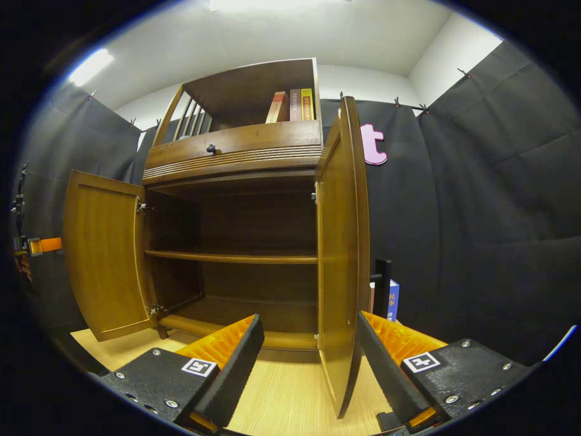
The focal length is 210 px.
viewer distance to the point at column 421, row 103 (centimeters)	141.7
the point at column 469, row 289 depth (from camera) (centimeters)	62.4
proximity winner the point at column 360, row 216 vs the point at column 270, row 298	point at column 360, row 216
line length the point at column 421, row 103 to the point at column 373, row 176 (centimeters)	148.5
